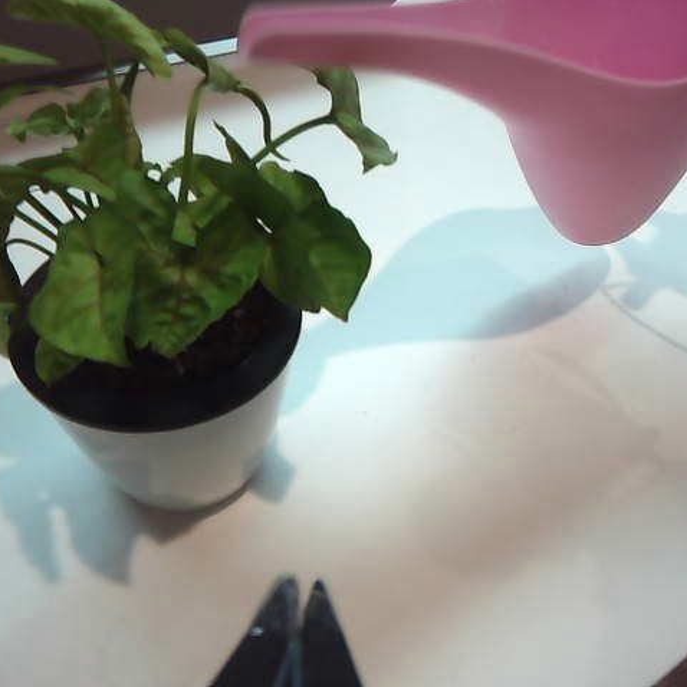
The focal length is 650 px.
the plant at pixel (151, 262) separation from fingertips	0.160 meters
